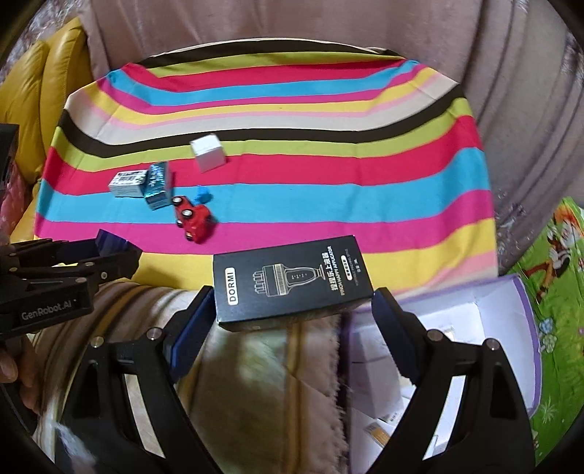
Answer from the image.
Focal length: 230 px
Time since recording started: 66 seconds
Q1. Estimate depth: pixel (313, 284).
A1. Roughly 10.7cm

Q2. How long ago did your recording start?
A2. 66 seconds ago

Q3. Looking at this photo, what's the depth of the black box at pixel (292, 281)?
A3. Roughly 10.7cm

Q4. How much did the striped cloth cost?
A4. I can't tell its price from the image.

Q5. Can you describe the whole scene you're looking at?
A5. A surface draped in a colourful striped cloth holds a few small items, with a pale plastic bin to its right and grey curtains behind. Black gripper jaws reach in from the bottom, and a dark box with white print is between them. Another black device and part of a hand show at the left edge.

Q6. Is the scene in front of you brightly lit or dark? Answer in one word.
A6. Bright

